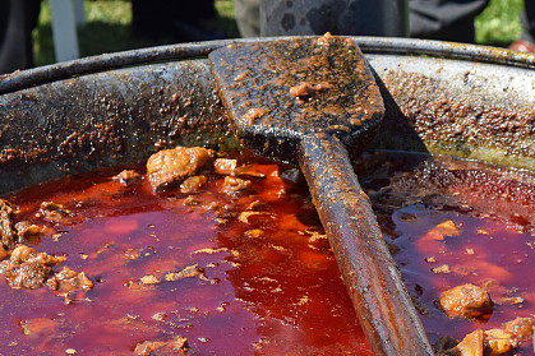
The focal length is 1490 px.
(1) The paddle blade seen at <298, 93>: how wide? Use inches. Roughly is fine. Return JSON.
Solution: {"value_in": 5}
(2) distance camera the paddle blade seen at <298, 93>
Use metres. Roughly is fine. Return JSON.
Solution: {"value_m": 1.24}
